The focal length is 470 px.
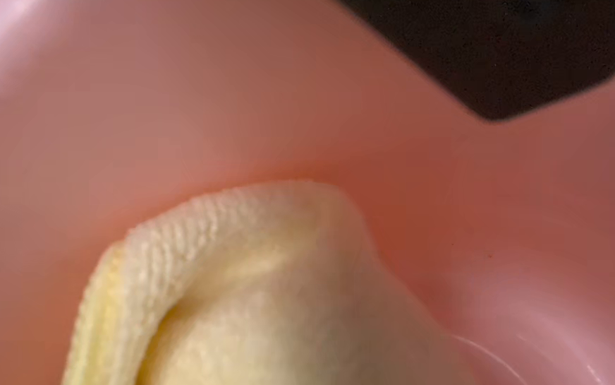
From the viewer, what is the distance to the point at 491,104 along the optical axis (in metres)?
0.08

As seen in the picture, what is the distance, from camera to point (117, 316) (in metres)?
0.06

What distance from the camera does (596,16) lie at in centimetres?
7.7

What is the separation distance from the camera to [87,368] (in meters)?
0.06

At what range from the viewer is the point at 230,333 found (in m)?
0.07

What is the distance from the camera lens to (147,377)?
0.224 ft
